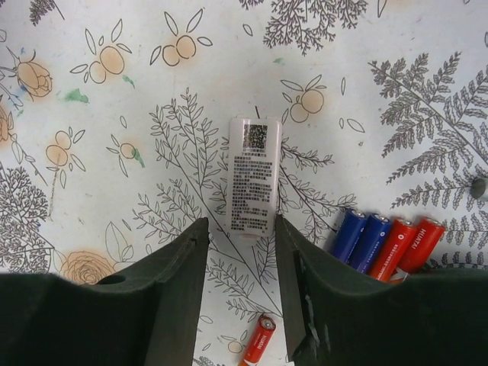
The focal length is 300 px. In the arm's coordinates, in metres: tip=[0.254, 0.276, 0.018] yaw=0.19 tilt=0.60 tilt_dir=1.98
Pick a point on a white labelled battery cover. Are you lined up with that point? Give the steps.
White labelled battery cover: at (255, 139)
Spot straight below the gripper: (243, 220)
Error right in the picture ≈ 0.006 m
Error up in the picture ≈ 0.042 m
Picture right, in the arm's axes = (cos(yaw), sin(yaw)) = (cos(0.19), sin(0.19)) = (0.982, 0.189)
Picture up, in the arm's axes = (-sin(yaw), cos(yaw)) = (-0.189, 0.982)
Move = error right × picture right + error up × picture up = 0.006 × (0.982, 0.189) + 0.042 × (-0.189, 0.982) = (-0.002, 0.042) m
New position = tip + move = (0.254, 0.276) + (-0.002, 0.042) = (0.252, 0.318) m
Length of the move = √((-0.002)² + 0.042²) = 0.042 m
Lined up (within 0.02 m)? 0.042 ≥ 0.02, so no
